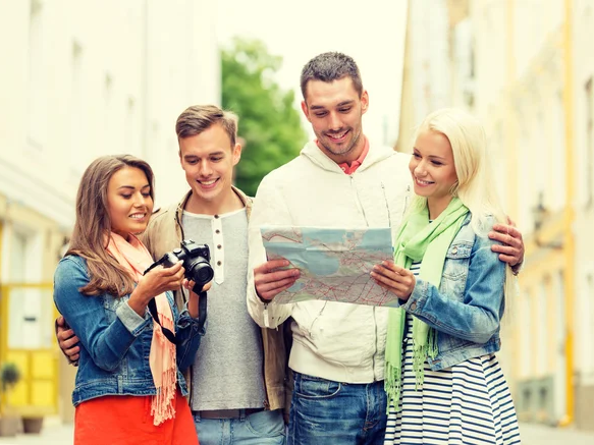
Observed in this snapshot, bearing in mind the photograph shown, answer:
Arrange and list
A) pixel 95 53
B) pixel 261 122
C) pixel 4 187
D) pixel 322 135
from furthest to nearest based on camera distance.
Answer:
pixel 261 122 > pixel 95 53 > pixel 4 187 > pixel 322 135

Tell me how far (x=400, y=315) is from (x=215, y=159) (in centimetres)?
98

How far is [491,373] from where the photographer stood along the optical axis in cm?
419

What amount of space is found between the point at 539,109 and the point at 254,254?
21837mm

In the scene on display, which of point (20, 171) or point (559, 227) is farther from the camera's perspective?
point (559, 227)

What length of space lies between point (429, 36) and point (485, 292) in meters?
8.67

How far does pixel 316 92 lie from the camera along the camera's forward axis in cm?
449

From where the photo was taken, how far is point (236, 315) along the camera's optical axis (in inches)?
183

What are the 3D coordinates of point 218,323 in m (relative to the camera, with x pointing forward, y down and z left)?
(4.65, 0.40, 0.31)

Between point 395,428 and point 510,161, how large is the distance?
977 inches

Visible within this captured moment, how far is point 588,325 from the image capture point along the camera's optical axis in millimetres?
20413

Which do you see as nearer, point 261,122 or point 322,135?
point 322,135

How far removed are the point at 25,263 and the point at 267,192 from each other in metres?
13.8

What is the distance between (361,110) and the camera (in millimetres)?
4567

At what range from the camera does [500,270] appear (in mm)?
4145

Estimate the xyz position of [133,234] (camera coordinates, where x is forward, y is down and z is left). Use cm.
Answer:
(459, 5, 63)

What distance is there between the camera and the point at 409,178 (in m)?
4.70

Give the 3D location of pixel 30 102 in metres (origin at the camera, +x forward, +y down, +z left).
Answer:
(17.26, -1.75, 3.88)

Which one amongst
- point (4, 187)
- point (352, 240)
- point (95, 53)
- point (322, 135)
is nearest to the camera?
point (352, 240)

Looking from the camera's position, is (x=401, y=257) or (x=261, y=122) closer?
(x=401, y=257)

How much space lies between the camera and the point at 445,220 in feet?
13.9

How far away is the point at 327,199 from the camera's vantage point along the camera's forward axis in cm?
463

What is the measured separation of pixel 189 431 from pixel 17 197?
12447mm
